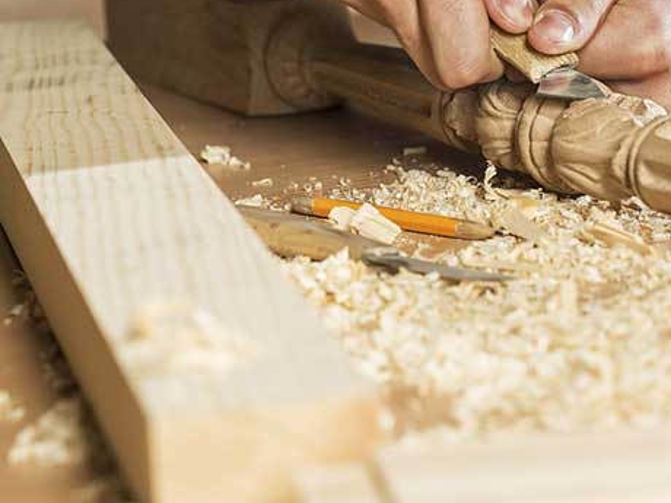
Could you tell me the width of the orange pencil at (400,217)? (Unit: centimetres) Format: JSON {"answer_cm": 0.7}
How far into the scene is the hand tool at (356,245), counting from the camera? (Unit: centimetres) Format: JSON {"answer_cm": 83.9}
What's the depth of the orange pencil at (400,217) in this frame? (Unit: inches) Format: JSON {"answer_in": 35.1}
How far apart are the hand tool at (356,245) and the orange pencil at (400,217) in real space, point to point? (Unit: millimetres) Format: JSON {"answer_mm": 55}
